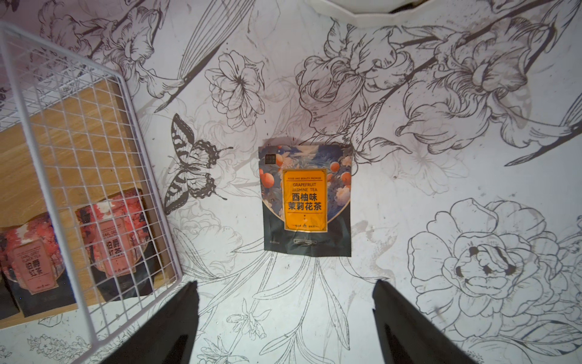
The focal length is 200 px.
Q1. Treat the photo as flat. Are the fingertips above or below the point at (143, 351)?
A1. above

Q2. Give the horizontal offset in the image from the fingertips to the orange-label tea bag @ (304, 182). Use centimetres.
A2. right: 1.4cm

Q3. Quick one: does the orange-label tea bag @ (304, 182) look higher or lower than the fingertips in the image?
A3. higher

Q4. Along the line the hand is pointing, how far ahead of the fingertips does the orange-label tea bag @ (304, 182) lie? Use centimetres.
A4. roughly 9.2cm

